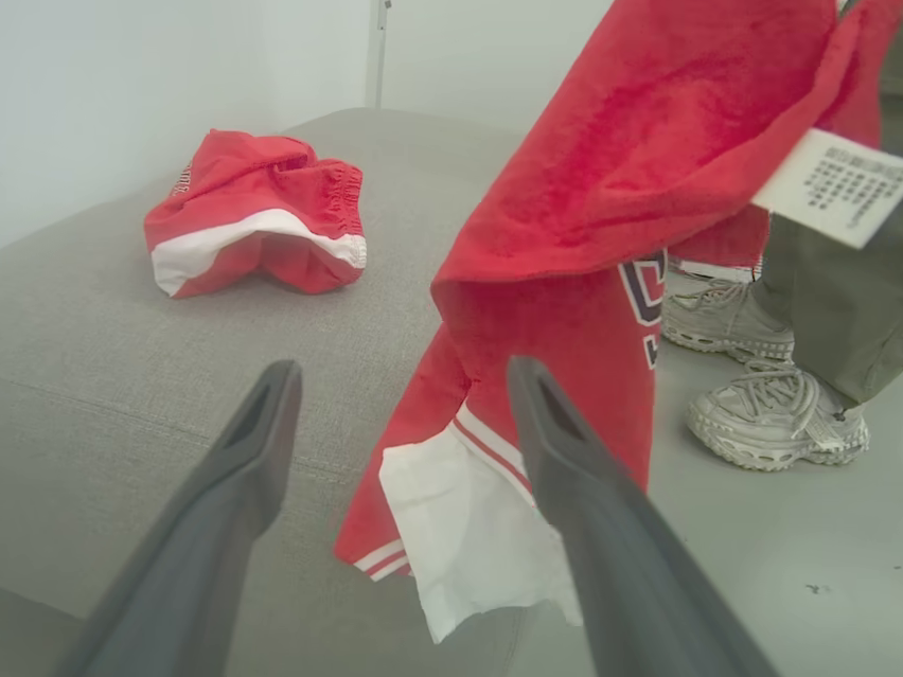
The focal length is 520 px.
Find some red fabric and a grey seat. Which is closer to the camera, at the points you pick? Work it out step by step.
Red fabric: at (250, 176), depth ≈ 38.8 cm
Grey seat: at (57, 379), depth ≈ 33.4 cm
Comparison: 33.4 < 38.8
Closer: grey seat
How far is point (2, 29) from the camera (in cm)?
52.7
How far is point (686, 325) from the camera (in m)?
1.064
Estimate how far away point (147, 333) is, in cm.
35.7
